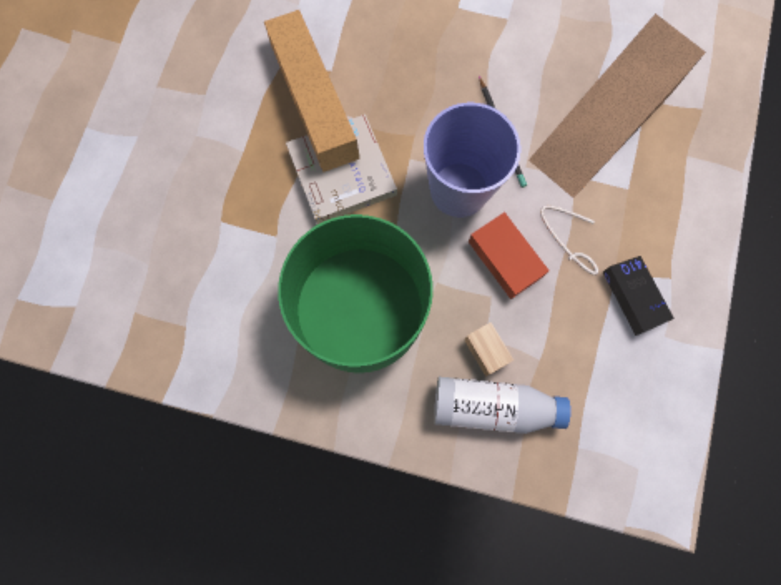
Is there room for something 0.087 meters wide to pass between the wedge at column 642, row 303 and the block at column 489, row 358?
yep
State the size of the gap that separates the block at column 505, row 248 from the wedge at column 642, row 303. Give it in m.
0.062
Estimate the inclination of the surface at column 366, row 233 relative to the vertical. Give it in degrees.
2
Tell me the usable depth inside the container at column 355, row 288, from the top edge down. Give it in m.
0.099
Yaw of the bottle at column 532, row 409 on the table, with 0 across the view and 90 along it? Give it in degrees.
6
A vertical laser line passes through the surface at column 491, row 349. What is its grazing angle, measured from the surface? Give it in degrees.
90
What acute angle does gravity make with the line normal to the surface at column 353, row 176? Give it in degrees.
0
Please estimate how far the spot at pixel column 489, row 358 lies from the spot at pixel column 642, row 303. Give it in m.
0.169
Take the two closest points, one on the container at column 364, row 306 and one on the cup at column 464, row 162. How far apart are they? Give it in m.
0.056
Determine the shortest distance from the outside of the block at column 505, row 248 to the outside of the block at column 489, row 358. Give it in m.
0.038
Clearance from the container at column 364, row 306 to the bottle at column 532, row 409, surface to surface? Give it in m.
0.039
